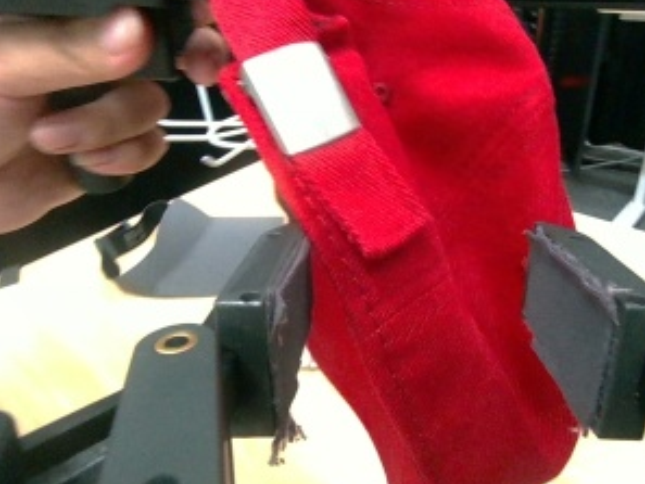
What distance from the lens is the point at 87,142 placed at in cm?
18.9

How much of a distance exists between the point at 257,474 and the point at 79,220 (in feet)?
3.762

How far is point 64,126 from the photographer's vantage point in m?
0.183

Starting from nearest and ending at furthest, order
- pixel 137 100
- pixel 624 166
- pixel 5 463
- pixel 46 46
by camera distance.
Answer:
1. pixel 5 463
2. pixel 46 46
3. pixel 137 100
4. pixel 624 166

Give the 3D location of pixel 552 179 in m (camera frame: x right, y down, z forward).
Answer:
(0.073, -0.020, 0.143)

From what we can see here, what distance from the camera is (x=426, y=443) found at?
0.134 metres

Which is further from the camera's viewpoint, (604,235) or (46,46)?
(604,235)

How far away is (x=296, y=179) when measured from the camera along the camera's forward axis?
0.120 m

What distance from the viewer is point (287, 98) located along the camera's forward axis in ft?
0.393

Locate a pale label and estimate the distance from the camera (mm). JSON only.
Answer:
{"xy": [300, 96], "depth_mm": 120}

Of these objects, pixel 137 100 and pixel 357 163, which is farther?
pixel 137 100

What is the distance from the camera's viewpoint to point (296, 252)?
89 millimetres

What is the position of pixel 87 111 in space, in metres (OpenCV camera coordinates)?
(-0.088, -0.049, 0.187)

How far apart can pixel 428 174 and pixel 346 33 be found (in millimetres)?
47

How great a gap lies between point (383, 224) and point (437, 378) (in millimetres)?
48

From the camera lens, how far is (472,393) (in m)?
0.134

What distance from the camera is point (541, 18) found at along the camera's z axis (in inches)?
73.35

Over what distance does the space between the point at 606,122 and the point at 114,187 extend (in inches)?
90.98

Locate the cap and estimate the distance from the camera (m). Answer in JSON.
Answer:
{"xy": [435, 196], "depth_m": 0.144}
